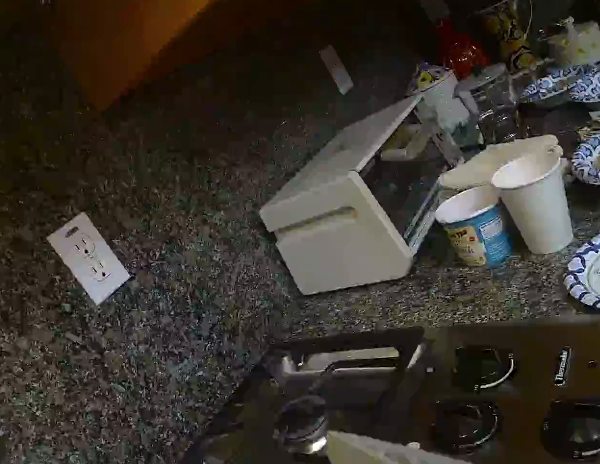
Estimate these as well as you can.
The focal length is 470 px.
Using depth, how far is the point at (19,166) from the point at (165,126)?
10 in
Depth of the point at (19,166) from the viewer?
21 in
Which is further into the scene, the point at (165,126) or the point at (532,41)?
the point at (532,41)
